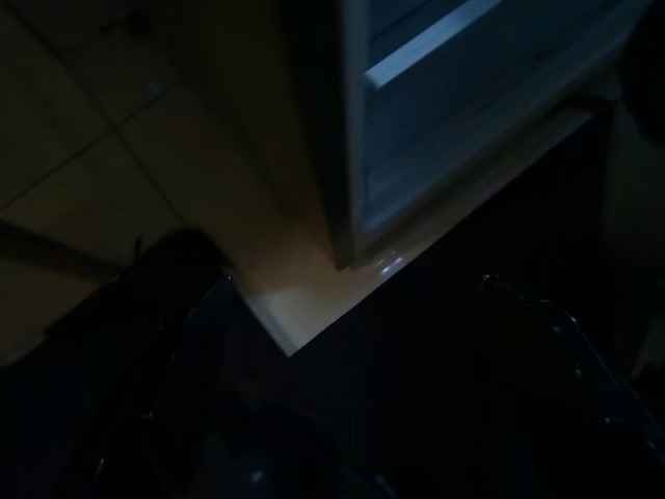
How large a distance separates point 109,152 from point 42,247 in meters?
0.224

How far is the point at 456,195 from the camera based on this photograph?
53.4 cm

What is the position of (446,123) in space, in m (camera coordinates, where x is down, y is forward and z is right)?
(-0.131, 0.447, 0.114)

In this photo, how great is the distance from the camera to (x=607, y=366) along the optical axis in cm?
7.3

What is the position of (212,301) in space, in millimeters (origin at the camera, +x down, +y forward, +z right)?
(12, 93, -28)

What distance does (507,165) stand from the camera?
1.779 feet

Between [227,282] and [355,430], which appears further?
[355,430]

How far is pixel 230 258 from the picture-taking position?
516 millimetres

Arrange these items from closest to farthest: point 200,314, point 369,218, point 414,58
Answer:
1. point 200,314
2. point 414,58
3. point 369,218

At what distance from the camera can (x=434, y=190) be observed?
18.79 inches

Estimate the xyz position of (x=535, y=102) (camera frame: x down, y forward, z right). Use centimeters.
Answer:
(-16.2, 47.1, 22.0)

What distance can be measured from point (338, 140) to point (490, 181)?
1.226 ft

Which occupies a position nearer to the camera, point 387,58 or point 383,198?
point 387,58

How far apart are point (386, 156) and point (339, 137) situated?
0.708 ft

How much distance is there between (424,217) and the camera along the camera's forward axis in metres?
0.525

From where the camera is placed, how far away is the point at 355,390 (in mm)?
456

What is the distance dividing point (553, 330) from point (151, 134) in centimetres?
62.4

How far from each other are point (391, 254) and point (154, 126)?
383 mm

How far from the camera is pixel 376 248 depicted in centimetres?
51.1

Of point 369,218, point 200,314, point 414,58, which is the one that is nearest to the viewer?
point 200,314

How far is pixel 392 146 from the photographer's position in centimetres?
41.8

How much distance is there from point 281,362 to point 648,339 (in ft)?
1.202

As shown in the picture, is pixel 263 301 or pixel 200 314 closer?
pixel 200 314
